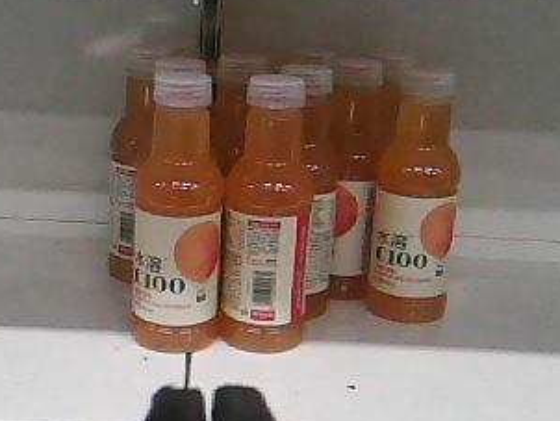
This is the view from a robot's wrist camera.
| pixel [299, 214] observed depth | 25 inches |
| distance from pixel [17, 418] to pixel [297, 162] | 10 inches |
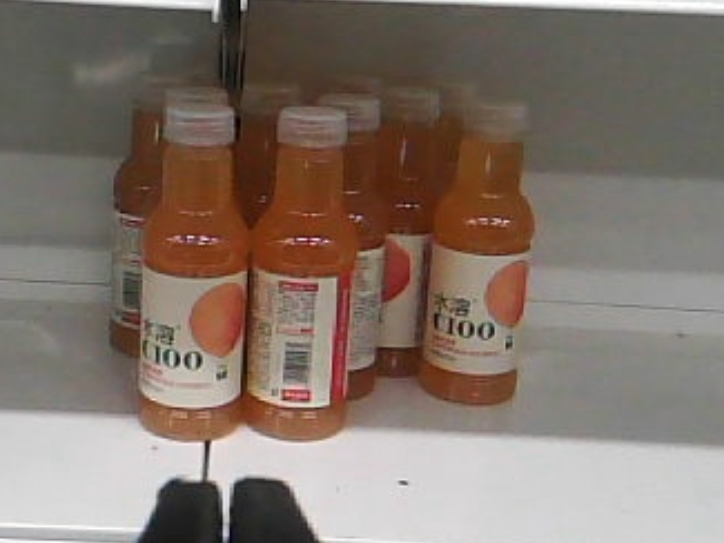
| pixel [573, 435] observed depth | 28 inches |
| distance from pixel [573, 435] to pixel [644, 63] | 12 inches |
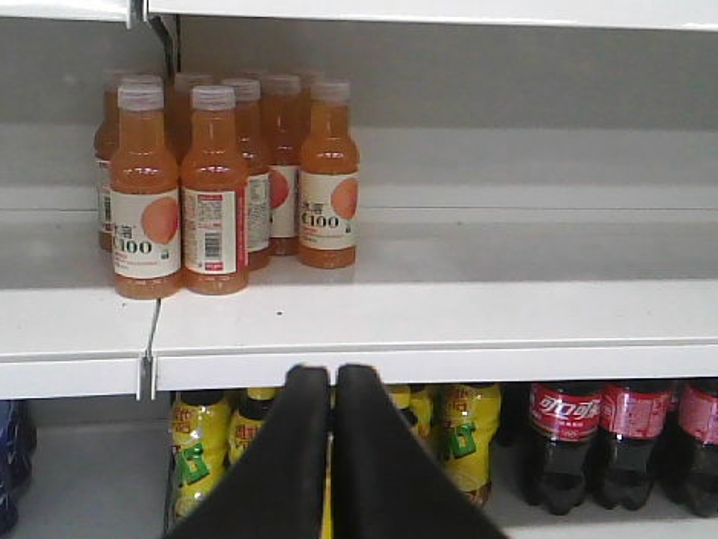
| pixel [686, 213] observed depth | 41 inches |
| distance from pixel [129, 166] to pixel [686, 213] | 29 inches |
